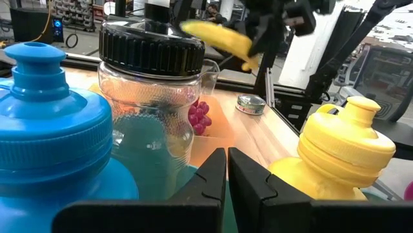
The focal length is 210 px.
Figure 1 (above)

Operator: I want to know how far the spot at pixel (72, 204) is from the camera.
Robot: about 0.035 meters
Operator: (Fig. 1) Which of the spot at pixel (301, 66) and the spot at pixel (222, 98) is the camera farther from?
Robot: the spot at pixel (301, 66)
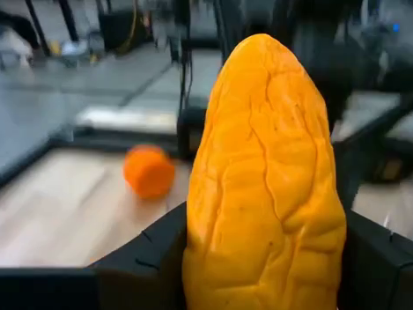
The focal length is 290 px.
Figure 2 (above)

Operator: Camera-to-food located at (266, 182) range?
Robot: about 0.072 meters
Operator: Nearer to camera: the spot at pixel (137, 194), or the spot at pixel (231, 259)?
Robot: the spot at pixel (231, 259)
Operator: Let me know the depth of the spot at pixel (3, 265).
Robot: about 0.368 meters
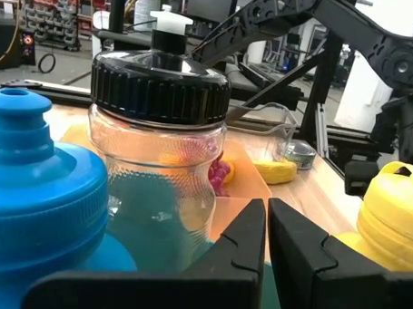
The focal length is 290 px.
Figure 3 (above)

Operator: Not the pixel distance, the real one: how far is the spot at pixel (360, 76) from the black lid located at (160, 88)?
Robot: about 4.716 meters
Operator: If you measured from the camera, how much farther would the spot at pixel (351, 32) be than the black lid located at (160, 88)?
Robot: about 0.267 meters
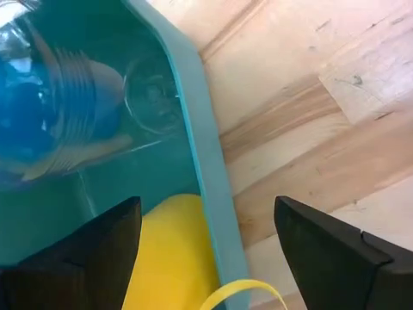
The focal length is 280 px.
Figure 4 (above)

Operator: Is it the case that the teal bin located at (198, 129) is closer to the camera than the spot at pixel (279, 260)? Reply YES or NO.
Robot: YES
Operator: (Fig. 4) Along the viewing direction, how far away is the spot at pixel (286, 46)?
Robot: about 0.179 meters
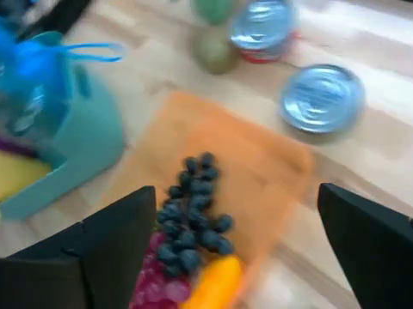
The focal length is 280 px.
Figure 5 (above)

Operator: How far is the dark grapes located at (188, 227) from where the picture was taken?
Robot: about 0.302 meters
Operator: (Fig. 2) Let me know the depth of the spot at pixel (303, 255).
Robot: about 0.067 meters
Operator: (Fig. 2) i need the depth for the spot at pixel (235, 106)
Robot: about 0.084 meters
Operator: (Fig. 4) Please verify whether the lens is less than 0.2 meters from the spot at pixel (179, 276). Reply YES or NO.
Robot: YES
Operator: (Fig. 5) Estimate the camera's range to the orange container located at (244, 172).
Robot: about 0.337 meters
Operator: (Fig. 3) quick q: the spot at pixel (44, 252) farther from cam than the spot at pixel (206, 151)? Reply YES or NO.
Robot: NO
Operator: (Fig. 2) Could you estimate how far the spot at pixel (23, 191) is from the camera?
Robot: about 0.488 meters
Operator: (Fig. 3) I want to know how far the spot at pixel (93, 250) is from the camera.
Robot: about 0.104 meters
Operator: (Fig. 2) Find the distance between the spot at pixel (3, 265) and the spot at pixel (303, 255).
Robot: about 0.419 meters
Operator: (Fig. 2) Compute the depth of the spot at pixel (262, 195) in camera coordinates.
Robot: about 0.071 meters
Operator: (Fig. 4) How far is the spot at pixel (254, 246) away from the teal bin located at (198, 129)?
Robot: about 0.122 meters
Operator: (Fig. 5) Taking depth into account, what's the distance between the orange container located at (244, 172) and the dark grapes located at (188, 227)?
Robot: about 0.094 meters
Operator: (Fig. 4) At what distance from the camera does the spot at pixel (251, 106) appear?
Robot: about 0.194 meters
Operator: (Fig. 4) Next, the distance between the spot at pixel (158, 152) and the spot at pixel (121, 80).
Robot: about 0.064 meters
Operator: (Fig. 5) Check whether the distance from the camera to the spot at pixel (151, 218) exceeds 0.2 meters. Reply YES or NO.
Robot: NO
